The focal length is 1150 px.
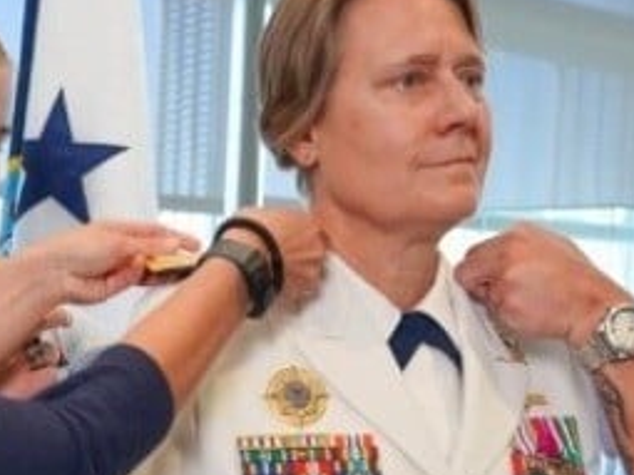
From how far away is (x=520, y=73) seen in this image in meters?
4.18

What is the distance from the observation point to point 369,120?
4.22 feet

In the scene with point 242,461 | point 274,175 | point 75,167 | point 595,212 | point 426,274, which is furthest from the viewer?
point 595,212

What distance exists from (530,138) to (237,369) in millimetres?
3147

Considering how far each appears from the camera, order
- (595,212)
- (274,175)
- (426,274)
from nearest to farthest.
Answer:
(426,274), (274,175), (595,212)

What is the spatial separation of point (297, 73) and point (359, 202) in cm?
17

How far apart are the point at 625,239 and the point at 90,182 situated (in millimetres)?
2722

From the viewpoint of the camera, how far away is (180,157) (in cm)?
323

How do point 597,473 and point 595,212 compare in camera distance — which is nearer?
point 597,473

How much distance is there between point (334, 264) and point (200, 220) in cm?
206

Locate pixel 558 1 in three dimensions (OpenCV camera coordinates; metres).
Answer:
(0.89, -0.87, 4.31)

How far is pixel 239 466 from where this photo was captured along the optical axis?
3.74 ft

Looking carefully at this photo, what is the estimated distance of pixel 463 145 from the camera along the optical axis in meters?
1.29

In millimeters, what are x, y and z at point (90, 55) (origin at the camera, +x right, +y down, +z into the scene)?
(-449, -360, 2259)

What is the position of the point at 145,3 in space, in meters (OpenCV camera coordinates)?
(-0.48, -0.65, 3.18)

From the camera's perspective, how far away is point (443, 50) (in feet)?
4.29

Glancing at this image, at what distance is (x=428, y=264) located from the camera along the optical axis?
136 centimetres

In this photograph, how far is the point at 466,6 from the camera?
4.49ft

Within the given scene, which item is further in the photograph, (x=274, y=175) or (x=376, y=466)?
(x=274, y=175)

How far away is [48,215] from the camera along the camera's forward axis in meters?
2.23

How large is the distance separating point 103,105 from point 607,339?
1.30 meters

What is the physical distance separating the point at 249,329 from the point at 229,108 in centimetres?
215

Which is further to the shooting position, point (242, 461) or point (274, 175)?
point (274, 175)
